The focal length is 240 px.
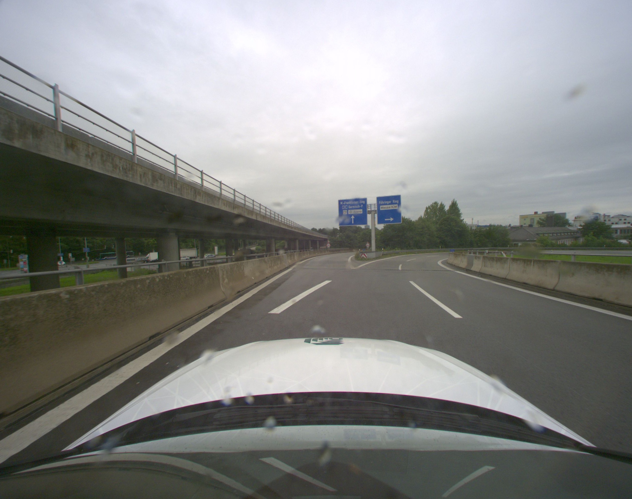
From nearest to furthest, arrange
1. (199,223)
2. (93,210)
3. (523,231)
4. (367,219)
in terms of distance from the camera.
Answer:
(93,210) < (199,223) < (367,219) < (523,231)

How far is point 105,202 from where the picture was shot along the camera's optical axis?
10473 mm

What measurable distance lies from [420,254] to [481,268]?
32.1 metres

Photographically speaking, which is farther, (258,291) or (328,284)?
(328,284)

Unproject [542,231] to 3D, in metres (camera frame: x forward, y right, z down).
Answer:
(78.68, 73.77, -5.46)

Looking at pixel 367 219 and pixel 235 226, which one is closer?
pixel 235 226

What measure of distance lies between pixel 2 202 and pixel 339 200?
34828 mm

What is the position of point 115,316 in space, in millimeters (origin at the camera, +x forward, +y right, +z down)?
(3400, -2951, 965)

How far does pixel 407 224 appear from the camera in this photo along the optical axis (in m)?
50.9

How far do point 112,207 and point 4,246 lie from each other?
11862cm

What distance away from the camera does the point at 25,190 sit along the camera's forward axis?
7623 millimetres

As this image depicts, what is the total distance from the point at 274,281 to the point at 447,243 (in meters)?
58.5

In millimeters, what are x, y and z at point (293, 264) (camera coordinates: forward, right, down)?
(22243, -2567, 1500)

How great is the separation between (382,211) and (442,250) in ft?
88.5

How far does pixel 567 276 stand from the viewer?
25.1ft

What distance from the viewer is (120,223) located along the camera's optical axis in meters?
11.5

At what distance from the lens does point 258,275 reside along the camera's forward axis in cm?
1086

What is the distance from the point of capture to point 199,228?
18779 mm

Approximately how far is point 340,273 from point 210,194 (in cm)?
867

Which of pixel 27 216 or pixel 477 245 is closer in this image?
pixel 27 216

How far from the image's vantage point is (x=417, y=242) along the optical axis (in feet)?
171

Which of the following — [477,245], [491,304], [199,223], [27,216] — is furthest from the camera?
[477,245]

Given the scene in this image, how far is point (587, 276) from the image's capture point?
22.8ft
